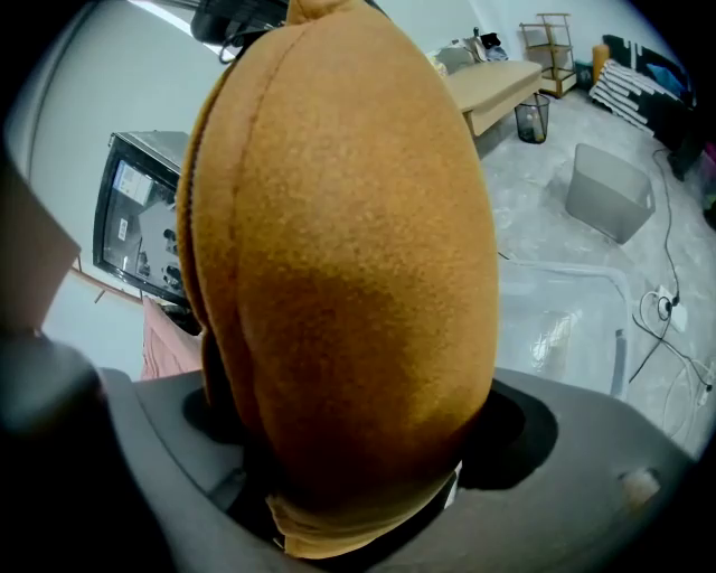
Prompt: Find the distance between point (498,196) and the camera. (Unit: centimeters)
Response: Roughly 64.6 cm.

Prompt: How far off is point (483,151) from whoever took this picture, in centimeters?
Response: Around 75.6 cm.

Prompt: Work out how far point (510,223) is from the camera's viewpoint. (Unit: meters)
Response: About 0.582 m from the camera.

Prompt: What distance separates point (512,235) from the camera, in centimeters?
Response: 56.5 cm.

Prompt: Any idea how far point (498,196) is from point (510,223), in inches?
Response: About 6.9 in, straight-line.

